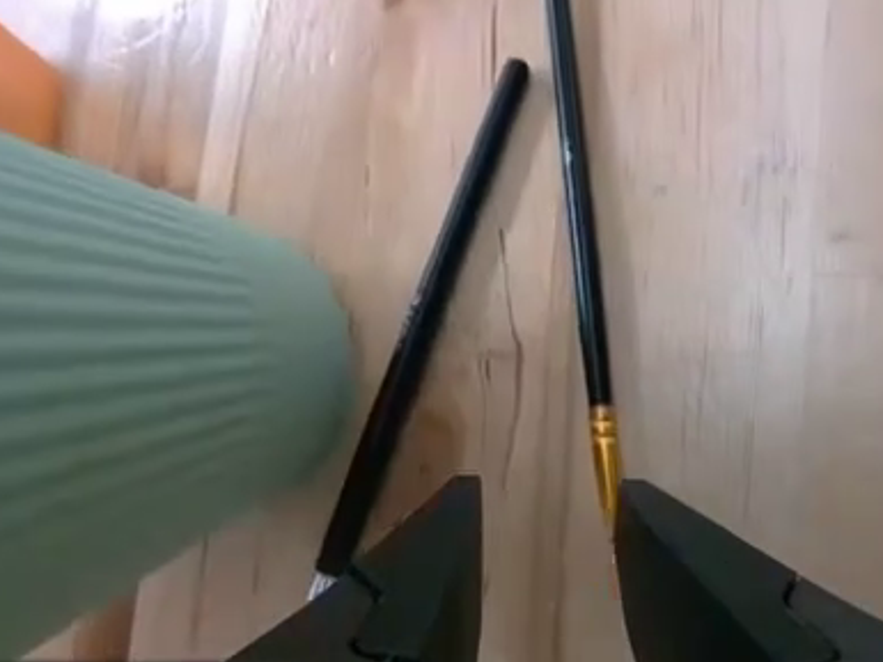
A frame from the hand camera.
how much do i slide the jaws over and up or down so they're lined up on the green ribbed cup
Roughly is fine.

6 centimetres to the left, 3 centimetres up

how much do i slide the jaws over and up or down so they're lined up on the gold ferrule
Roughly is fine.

1 centimetre to the right, 1 centimetre up

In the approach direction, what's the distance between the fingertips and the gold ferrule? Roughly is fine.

approx. 2 centimetres

